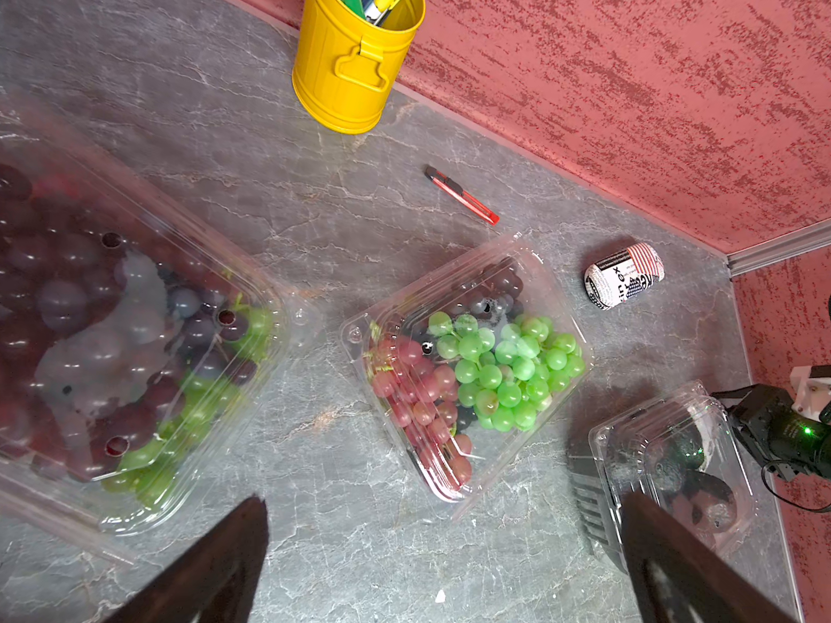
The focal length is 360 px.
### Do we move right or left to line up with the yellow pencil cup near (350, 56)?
Left

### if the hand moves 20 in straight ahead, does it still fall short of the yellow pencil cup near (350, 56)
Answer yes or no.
No

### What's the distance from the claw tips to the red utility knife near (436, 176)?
35.7 cm

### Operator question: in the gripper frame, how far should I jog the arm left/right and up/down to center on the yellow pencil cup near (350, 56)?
7.5 cm to the left, then 12.7 cm up

